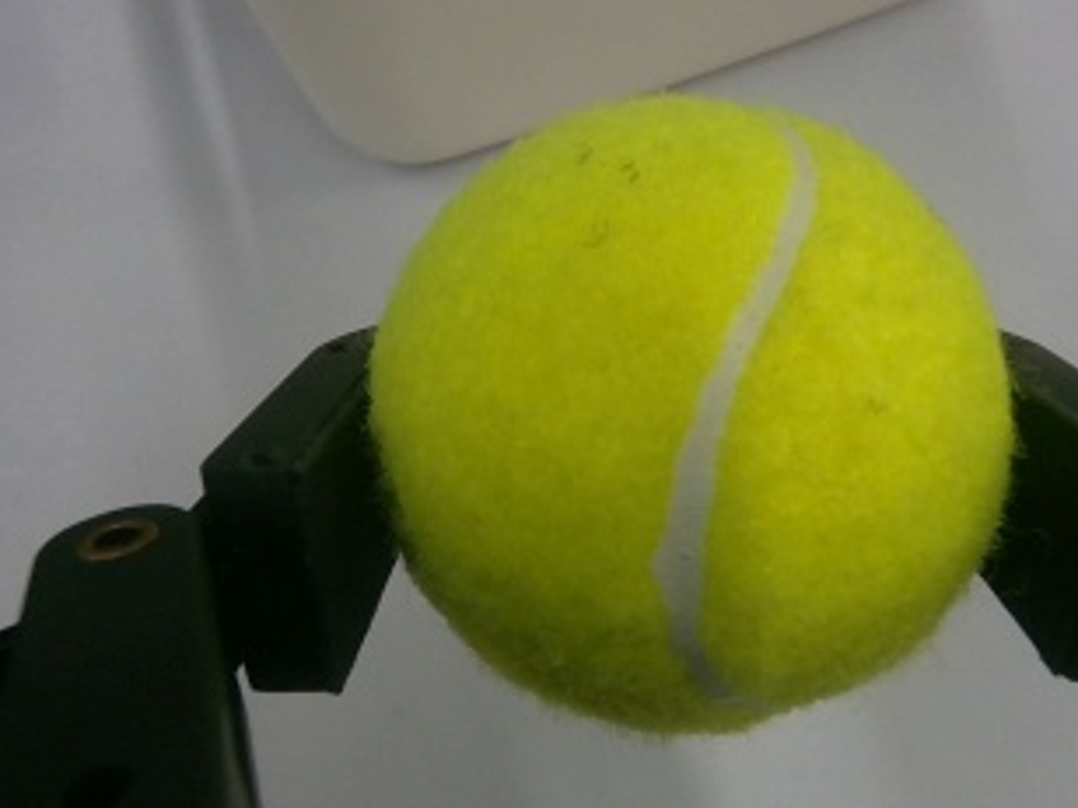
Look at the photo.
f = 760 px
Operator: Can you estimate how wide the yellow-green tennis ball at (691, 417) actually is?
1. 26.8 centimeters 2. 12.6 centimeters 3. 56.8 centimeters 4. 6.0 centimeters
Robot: 4
